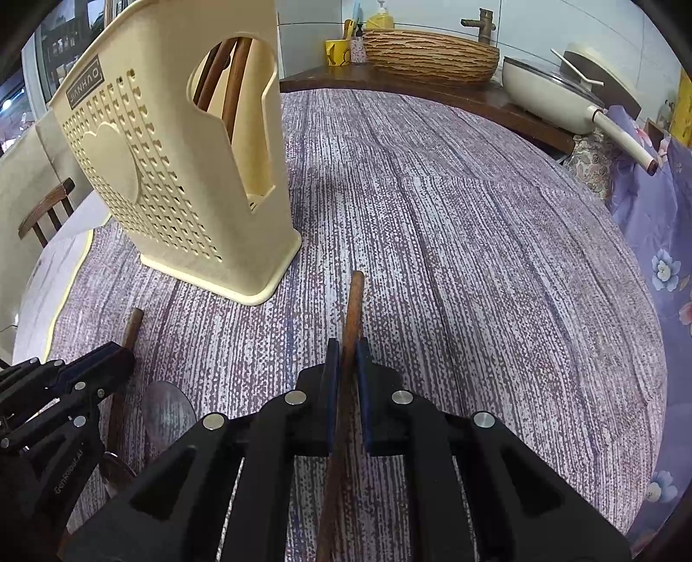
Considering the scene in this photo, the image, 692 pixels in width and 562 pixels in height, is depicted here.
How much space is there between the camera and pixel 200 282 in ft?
0.493

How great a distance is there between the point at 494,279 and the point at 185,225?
0.583 ft

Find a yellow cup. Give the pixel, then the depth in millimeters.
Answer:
[337,52], 660 millimeters

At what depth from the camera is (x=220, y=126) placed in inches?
2.89

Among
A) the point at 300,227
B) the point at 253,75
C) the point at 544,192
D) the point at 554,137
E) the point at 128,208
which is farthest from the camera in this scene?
the point at 554,137

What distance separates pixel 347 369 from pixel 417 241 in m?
0.095

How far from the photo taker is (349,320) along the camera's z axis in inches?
5.34

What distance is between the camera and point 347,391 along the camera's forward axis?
0.382 feet

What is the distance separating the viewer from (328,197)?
0.201 m

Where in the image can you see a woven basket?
(428, 54)

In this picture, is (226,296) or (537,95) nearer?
(226,296)

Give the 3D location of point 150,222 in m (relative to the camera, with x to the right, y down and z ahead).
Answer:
(-0.107, -0.031, 0.114)

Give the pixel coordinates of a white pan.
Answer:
[558, 95]

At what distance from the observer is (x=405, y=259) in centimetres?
16.2

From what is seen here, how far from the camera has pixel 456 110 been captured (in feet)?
1.174

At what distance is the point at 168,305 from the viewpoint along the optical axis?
0.144 meters

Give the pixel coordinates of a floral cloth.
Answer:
[657, 242]

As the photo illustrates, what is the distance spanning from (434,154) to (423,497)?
0.283m

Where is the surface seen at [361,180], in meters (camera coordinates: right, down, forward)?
(0.012, -0.083, 0.213)

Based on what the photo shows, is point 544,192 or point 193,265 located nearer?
point 193,265
